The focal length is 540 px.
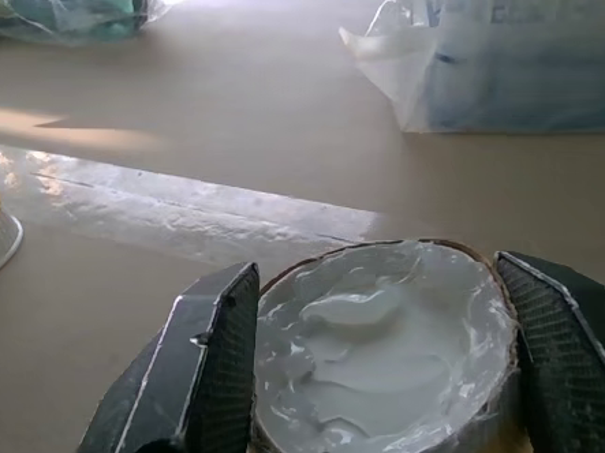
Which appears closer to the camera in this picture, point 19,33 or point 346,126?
point 346,126

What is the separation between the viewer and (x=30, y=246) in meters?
0.26

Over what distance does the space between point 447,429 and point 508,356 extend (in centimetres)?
1.6

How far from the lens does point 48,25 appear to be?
18.81 inches

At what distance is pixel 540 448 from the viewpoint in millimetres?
80

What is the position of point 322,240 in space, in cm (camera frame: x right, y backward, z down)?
(1.0, -25.4, 0.7)

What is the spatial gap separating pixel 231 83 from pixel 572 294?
1.185 ft

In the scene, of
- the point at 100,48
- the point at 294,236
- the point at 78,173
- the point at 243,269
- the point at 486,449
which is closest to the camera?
the point at 486,449

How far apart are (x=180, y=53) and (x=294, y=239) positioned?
0.28m

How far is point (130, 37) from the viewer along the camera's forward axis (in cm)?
50.0

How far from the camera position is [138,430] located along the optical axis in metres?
0.06

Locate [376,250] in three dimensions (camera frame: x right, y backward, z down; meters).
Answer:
(0.016, -0.116, 0.005)

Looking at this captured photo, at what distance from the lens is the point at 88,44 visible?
1.605 ft

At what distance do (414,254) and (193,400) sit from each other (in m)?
0.06

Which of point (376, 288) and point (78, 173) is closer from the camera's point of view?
point (376, 288)

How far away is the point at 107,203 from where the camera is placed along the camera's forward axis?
28.8 cm

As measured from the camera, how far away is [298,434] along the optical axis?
86 millimetres

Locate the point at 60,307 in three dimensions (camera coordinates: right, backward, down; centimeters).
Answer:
(-10.2, -23.1, 3.4)

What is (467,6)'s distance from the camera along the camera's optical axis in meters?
0.27

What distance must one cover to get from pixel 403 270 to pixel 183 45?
425mm

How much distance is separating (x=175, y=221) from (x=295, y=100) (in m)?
0.15

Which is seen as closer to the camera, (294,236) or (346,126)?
(294,236)

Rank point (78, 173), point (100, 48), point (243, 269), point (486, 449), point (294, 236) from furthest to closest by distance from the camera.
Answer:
point (100, 48), point (78, 173), point (294, 236), point (243, 269), point (486, 449)
